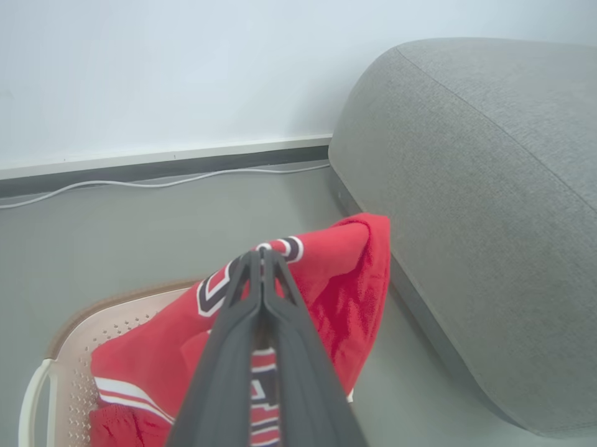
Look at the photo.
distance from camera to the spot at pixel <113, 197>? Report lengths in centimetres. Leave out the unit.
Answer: 61.9
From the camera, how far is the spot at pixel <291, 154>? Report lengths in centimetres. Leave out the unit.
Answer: 79.6
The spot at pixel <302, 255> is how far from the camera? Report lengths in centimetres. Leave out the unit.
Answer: 12.1
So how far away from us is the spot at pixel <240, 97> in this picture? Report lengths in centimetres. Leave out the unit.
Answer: 63.1
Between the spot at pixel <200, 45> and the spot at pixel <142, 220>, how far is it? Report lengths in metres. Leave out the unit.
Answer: 0.346
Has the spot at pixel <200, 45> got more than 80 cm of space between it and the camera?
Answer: no
